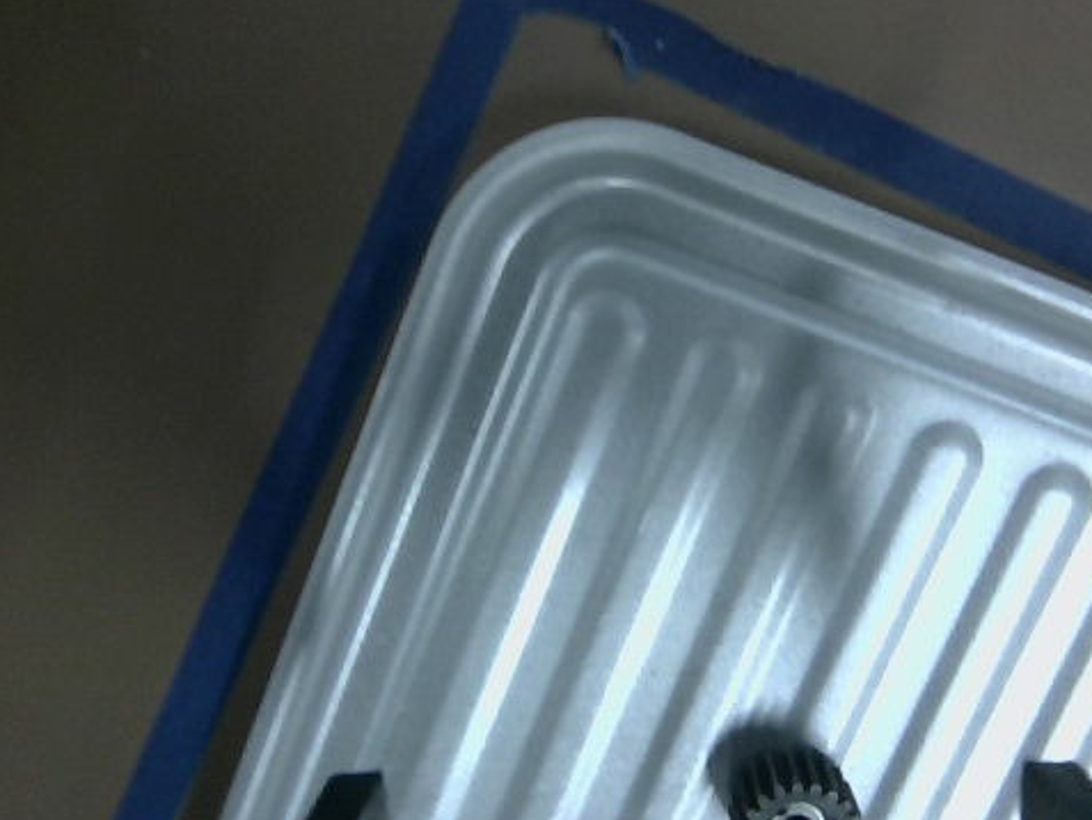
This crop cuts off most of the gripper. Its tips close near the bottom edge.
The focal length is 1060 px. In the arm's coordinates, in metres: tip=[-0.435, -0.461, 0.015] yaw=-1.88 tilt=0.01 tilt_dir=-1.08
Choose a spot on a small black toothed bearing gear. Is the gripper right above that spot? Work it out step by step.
Small black toothed bearing gear: pixel (793, 809)
Where the gripper would land: (686, 730)
Gap right in the picture ≈ 0.017 m
Gap up in the picture ≈ -0.010 m
Picture right, in the arm's axes = (cos(yaw), sin(yaw)) = (cos(-1.88), sin(-1.88)) = (-0.304, -0.953)
Picture up, in the arm's axes = (-sin(yaw), cos(yaw)) = (0.953, -0.304)
Move = gap right * picture right + gap up * picture up = 0.017 * (-0.304, -0.953) + (-0.010) * (0.953, -0.304) = (-0.015, -0.013) m
New position = tip + move = (-0.435, -0.461) + (-0.015, -0.013) = (-0.450, -0.474) m
Distance to move = sqrt((-0.015)^2 + (-0.013)^2) = 0.01985 m
Lined up (within 0.02 m)? 0.01985 < 0.02, so yes
